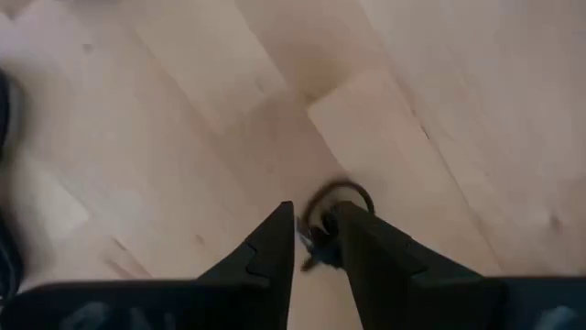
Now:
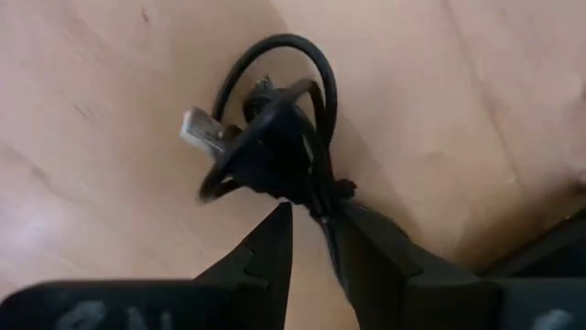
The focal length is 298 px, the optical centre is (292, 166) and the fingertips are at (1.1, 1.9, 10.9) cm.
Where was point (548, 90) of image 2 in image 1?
[524, 217]
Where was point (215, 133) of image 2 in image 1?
[307, 231]
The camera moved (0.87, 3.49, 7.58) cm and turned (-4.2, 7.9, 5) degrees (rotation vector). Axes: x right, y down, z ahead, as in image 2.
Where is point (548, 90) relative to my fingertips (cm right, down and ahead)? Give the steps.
Same point in image 1: (524, 217)
Lens distortion: small
Without the rotation = (524, 217) rotated by (4.2, -7.9, -5) degrees = (465, 175)
Shift in y = 175 - 90 = 85 px
Pixels from centre = 175 - 166 = 9 px
Depth = (focal length * move down - pixels from centre * move ahead) / shift = (298 * 3.49 - 9 * 7.58) / 85 = (1040.02 - 68.22) / 85 = 971.8 / 85 = 11.4 cm
Right of the camera ~ 10.0 cm
Down from the camera ~ -2.9 cm
From the fingertips = (right, down, depth) - fingertips = (10.0, -2.9, 11.4) - (1.1, 1.9, 10.9) = (8.9, -4.8, 0.5) cm
If I closed now, would that point be between the fingertips? no
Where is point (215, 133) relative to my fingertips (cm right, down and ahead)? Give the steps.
Same point in image 1: (307, 231)
Lens distortion: small
Without the rotation = (307, 231) rotated by (4.2, -7.9, -5) degrees = (271, 209)
Shift in y = 209 - 133 = 76 px
Pixels from centre = 209 - 166 = 43 px
Depth = (focal length * move down - pixels from centre * move ahead) / shift = (298 * 3.49 - 43 * 7.58) / 76 = (1040.02 - 325.94) / 76 = 714.08 / 76 = 9.4 cm
Right of the camera = (x - centre x) * depth / focal length = (215 - 292) * 9.4 / 298 = -2.4 cm
Down from the camera = (y - centre y) * depth / focal length = (133 - 166) * 9.4 / 298 = -1.0 cm
From the fingertips = (right, down, depth) - fingertips = (-2.4, -1.0, 9.4) - (1.1, 1.9, 10.9) = (-3.5, -2.9, -1.5) cm
If I closed now, would that point be between the fingertips? no
